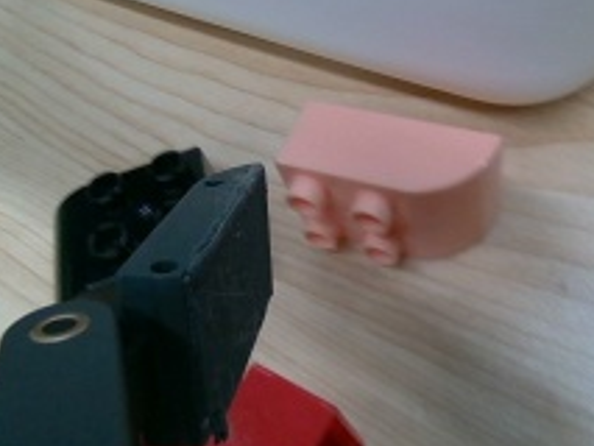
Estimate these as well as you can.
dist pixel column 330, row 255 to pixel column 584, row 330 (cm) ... 6.4
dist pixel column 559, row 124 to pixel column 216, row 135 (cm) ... 10.2
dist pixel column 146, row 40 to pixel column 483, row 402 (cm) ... 16.8
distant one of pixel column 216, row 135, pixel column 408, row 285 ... pixel column 216, row 135
